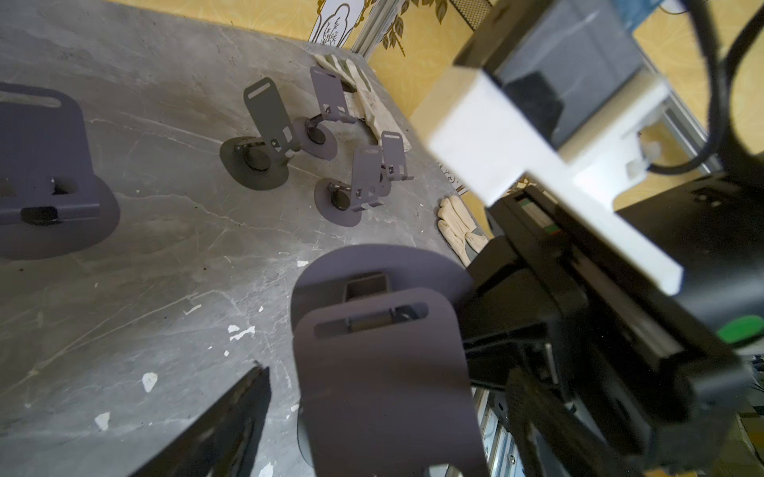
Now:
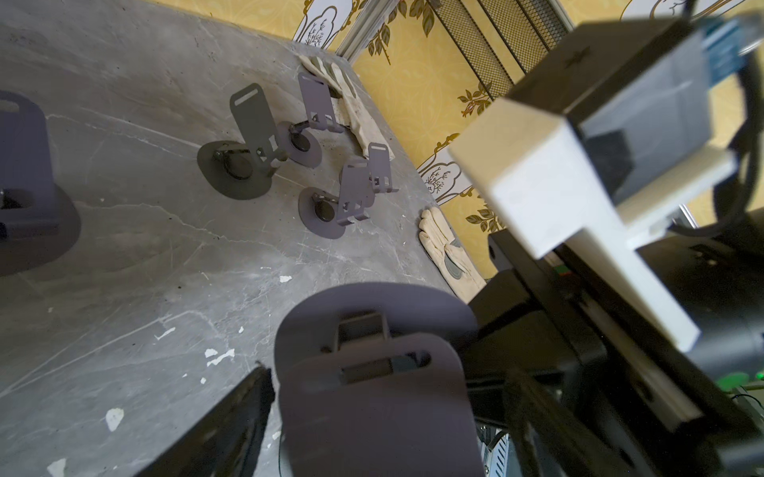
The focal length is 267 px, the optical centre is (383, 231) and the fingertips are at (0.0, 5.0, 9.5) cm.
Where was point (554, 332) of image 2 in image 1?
[537, 286]
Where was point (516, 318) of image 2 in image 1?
[504, 277]
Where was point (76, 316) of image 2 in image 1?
[117, 291]
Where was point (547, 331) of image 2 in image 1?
[531, 286]
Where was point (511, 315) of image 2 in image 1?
[501, 275]
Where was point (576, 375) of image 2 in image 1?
[559, 326]
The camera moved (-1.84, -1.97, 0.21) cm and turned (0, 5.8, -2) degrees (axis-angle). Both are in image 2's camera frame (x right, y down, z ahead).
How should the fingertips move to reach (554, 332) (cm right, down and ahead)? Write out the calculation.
Same point in image 1: (537, 286)
Lens distortion: small
Without the rotation = (537, 286) rotated by (0, -5.8, 2) degrees = (501, 288)
Parallax in x = 501 - 554 = -53 px
Pixels from centre = 501 - 383 = 118 px
Depth = (focal length × move right - pixels from centre × move ahead) / parallax = (267 × (-1.84) - 118 × 0.21) / (-53) = (-491.28 - 24.78) / (-53) = -516.06 / (-53) = 9.7 cm
Right of the camera ≈ 6.2 cm
Down from the camera ≈ 3.5 cm
From the fingertips = (right, down, depth) - fingertips = (6.2, 3.5, 9.7) - (0.0, 5.0, 9.5) = (6.2, -1.5, 0.2) cm
Between the fingers? no
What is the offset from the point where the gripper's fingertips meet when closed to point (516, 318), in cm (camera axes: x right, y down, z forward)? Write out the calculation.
Same point in image 1: (504, 277)
Lens distortion: small
Without the rotation = (504, 277) rotated by (0, -5.8, 2) degrees = (471, 279)
Parallax in x = 471 - 516 = -45 px
Pixels from centre = 471 - 383 = 88 px
Depth = (focal length × move right - pixels from centre × move ahead) / parallax = (267 × (-1.84) - 88 × 0.21) / (-45) = (-491.28 - 18.48) / (-45) = -509.76 / (-45) = 11.3 cm
Right of the camera ≈ 5.6 cm
Down from the camera ≈ 3.4 cm
From the fingertips = (right, down, depth) - fingertips = (5.6, 3.4, 11.3) - (0.0, 5.0, 9.5) = (5.6, -1.6, 1.8) cm
Between the fingers? no
